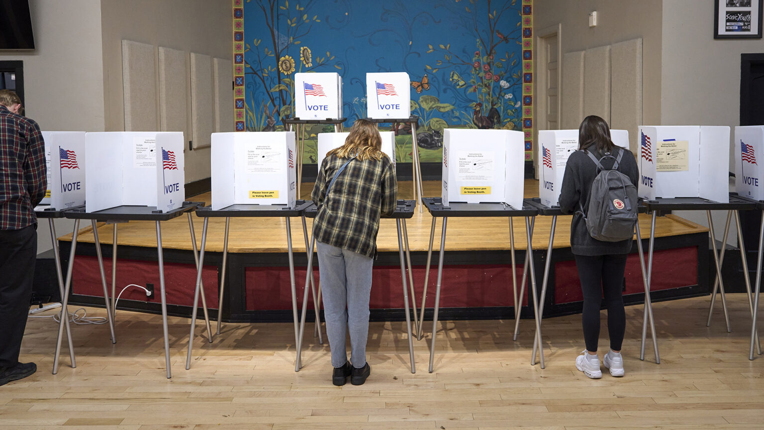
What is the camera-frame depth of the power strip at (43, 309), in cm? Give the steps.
Edge pixels: (28, 312), (61, 303)
Physical span across the line of sight: about 22.8 cm
Span in pixels = sqrt((61 - 28)^2 + (312 - 303)^2) = 34 px
Focal length: about 650 px
Distance from the camera = focal length * physical span / span in pixels = 650 * 22.8 / 34 = 435.9 cm
